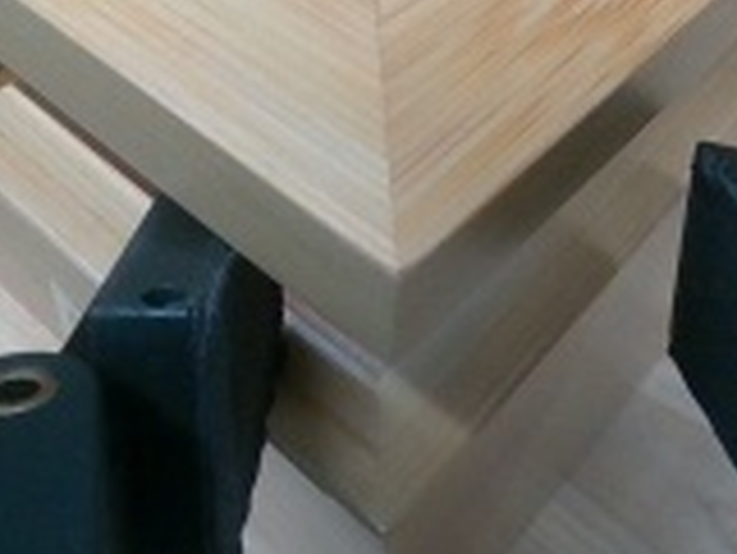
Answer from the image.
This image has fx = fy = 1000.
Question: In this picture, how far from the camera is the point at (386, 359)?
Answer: 69 millimetres

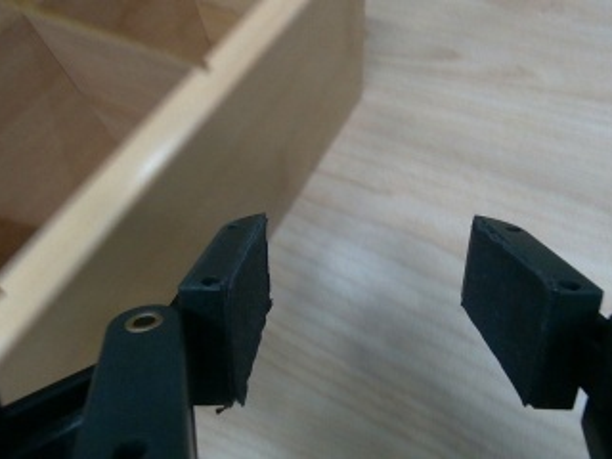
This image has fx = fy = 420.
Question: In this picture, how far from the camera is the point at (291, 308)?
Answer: 152 millimetres

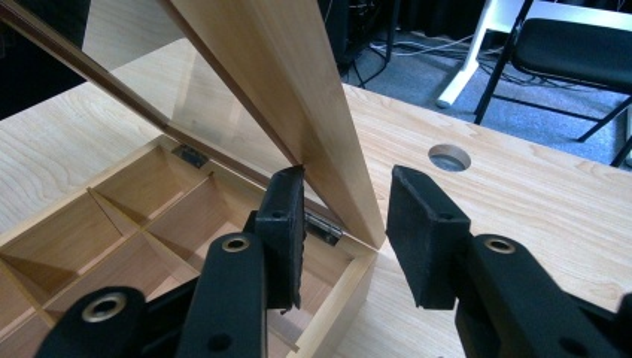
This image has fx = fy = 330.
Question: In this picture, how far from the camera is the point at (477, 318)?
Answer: 67 millimetres

